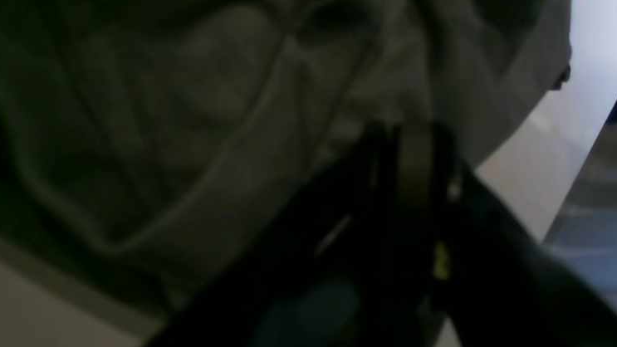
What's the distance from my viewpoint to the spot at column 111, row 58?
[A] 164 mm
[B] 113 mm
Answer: [B]
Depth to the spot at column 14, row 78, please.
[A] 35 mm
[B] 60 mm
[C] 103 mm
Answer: [C]
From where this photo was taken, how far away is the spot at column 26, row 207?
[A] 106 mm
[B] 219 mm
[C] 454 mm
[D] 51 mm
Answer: [A]
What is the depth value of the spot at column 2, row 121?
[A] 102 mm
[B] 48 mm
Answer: [A]
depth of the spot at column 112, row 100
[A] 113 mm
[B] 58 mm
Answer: [A]
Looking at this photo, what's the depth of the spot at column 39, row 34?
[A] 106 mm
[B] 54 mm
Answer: [A]
